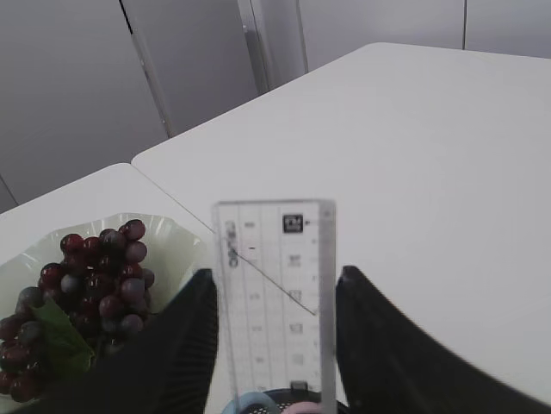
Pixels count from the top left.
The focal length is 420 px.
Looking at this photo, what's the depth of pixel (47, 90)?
96.9 cm
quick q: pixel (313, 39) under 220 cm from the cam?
Yes
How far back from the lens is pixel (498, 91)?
63.0 cm
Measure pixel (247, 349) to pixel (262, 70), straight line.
137.7 cm
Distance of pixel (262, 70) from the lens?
141.7 cm
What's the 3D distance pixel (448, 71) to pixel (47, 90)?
85.0 cm
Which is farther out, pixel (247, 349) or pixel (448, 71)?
Pixel (448, 71)
